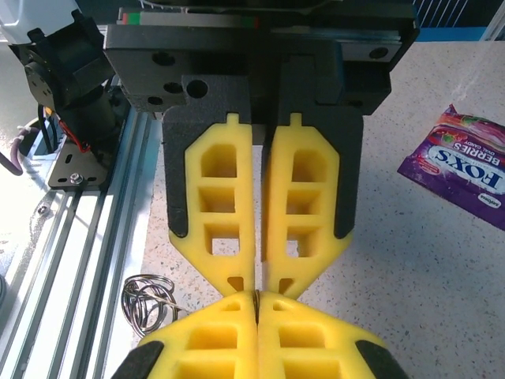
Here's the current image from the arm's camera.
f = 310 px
[INFO] the purple candy packet axial distance ahead of gripper (inches): 11.4
[INFO] the purple candy packet side relative to gripper (left/right): right
